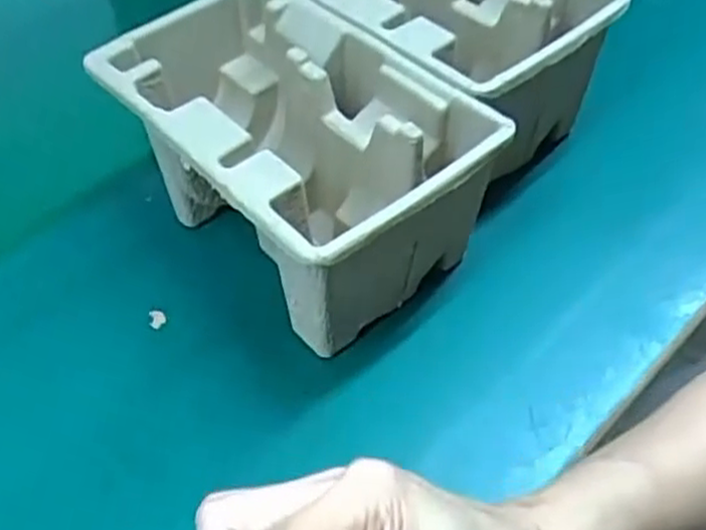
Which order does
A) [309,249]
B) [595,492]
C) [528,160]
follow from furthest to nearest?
[528,160]
[309,249]
[595,492]

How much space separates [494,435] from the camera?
415 millimetres

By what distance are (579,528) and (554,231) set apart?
0.27 meters

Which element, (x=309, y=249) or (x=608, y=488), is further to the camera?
(x=309, y=249)

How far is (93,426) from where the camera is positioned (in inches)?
16.68

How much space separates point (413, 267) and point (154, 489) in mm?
187

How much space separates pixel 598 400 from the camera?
1.405 ft

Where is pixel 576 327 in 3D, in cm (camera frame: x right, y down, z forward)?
(13.2, 3.7, 46.5)

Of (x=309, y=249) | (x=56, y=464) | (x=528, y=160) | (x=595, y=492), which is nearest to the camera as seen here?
(x=595, y=492)

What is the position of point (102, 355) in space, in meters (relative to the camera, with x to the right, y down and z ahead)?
(-0.150, 0.054, 0.450)

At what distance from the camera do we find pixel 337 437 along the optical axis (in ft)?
1.35

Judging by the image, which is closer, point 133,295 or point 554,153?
point 133,295

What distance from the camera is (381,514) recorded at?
0.24 m

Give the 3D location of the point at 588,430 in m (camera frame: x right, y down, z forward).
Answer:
(0.124, 0.088, 0.415)

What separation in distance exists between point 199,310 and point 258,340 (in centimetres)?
4.4

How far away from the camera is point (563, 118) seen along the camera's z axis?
53.6cm

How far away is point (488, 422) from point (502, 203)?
0.17 m

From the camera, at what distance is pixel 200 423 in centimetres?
41.5

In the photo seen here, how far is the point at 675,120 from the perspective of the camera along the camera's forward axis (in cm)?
60.9

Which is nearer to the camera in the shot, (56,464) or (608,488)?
(608,488)

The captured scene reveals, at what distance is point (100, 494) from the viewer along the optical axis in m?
0.39

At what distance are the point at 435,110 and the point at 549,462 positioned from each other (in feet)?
0.65

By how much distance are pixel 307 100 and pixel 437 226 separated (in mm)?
112
